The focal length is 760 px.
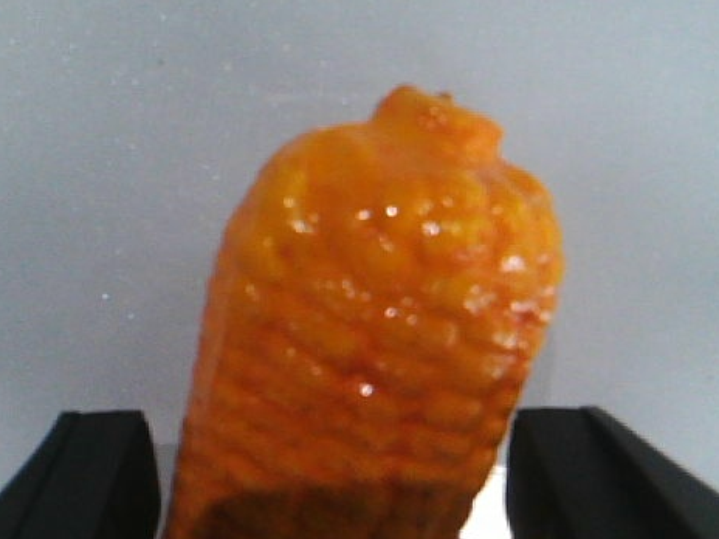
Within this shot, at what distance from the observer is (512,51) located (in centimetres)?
12.5

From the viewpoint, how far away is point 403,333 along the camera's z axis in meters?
0.088

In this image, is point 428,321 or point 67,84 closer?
point 428,321

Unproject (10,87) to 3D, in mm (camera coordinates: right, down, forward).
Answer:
(-59, -31, 126)

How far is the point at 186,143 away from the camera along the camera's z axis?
0.418 ft

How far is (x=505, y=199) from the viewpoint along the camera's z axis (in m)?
0.090

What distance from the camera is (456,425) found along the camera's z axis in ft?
0.305

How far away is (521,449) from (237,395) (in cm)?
4.1

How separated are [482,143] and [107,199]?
68 millimetres

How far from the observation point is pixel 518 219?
0.296 ft

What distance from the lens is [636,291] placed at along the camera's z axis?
132mm

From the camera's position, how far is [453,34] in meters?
0.124

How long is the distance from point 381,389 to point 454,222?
2.1 cm

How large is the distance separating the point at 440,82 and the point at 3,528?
90mm

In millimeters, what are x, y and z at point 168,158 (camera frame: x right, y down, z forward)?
(-32, -19, 128)

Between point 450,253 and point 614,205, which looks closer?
point 450,253

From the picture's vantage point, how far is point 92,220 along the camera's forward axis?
12.9 cm

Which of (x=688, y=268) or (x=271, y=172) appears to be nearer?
(x=271, y=172)

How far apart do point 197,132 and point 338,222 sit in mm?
51

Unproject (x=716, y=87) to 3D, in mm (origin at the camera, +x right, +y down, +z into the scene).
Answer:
(57, -29, 126)

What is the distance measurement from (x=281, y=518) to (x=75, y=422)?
0.033 meters
